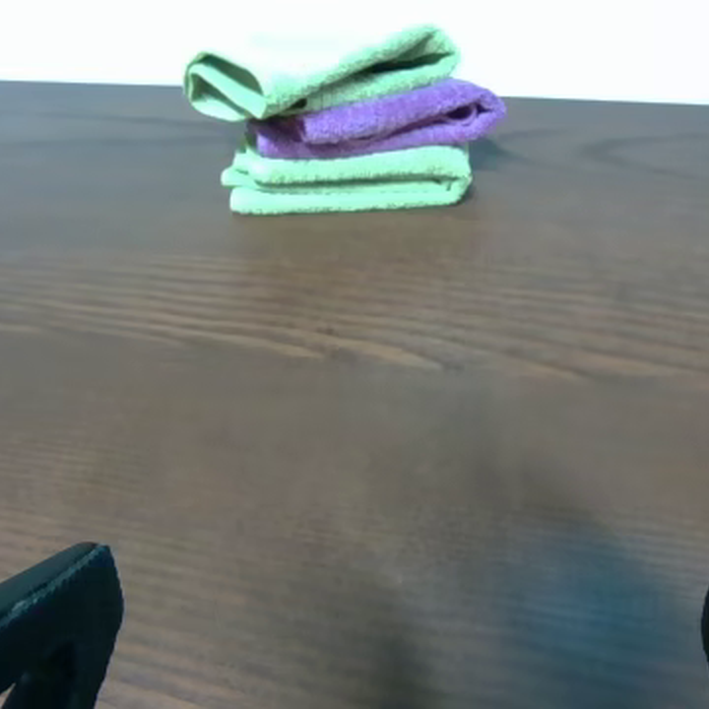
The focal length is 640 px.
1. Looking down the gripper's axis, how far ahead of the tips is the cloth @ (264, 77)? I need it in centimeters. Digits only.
31.0
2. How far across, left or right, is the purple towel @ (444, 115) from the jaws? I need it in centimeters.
right 2.4
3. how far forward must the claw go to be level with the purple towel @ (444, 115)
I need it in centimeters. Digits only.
38.0
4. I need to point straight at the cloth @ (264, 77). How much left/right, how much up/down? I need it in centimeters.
left 7.8, up 5.5
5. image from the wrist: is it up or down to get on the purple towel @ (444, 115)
up
